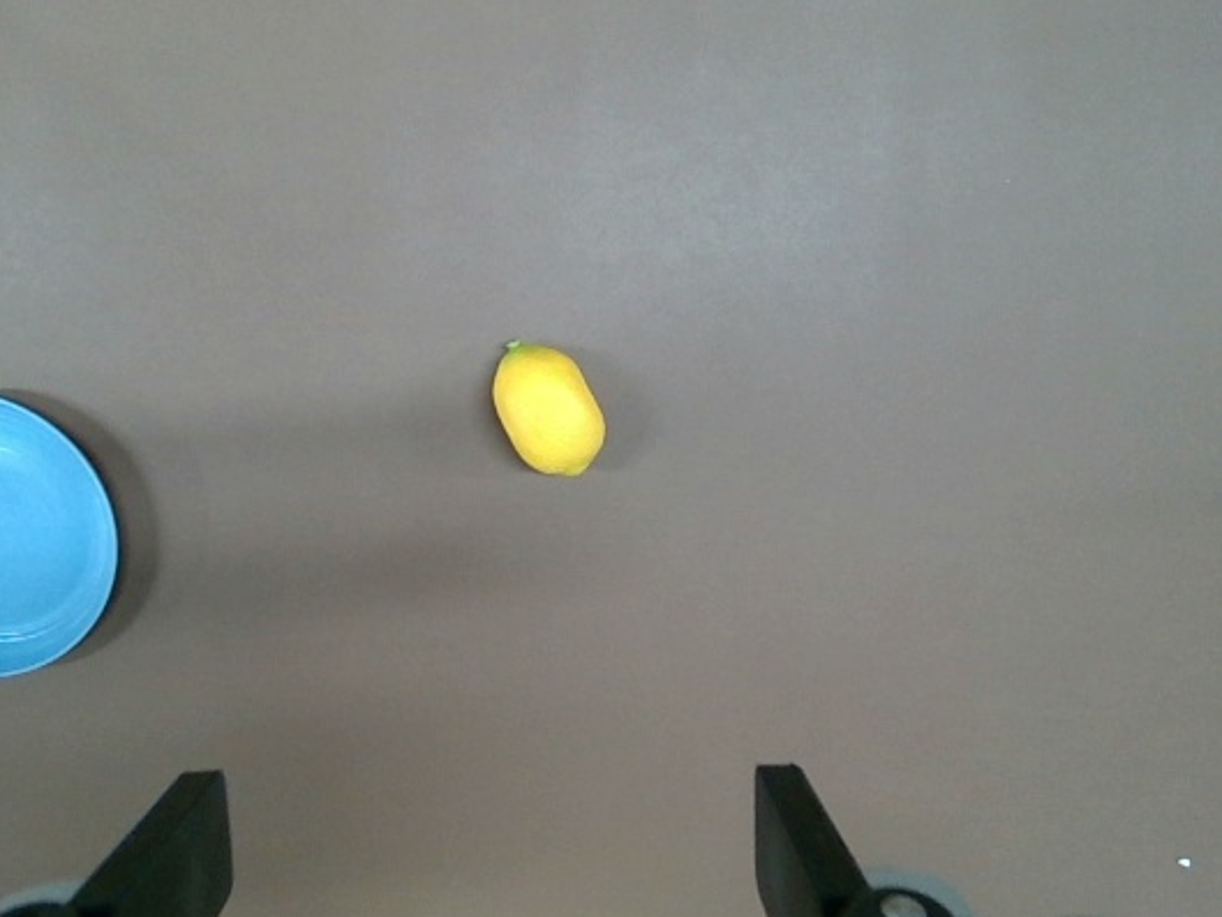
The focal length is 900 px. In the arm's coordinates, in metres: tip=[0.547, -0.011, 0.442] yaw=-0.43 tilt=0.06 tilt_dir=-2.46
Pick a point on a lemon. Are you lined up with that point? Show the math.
Lemon: pixel (550, 414)
Going straight down, the gripper lands at: (545, 443)
Offset right in the image ≈ 0.004 m
Offset up in the image ≈ 0.018 m
Image right, in the arm's axes = (cos(yaw), sin(yaw)) = (cos(-0.43), sin(-0.43)) = (0.909, -0.417)
Image up, in the arm's axes = (-sin(yaw), cos(yaw)) = (0.417, 0.909)
Move = offset right · image right + offset up · image up = 0.004 · (0.909, -0.417) + 0.018 · (0.417, 0.909) = (0.011, 0.015) m
Goal = tip + move = (0.547, -0.011) + (0.011, 0.015) = (0.558, 0.004) m
Distance to move = √(0.011² + 0.015²) = 0.019 m
Lined up (within 0.02 m)? 0.019 < 0.02, so yes
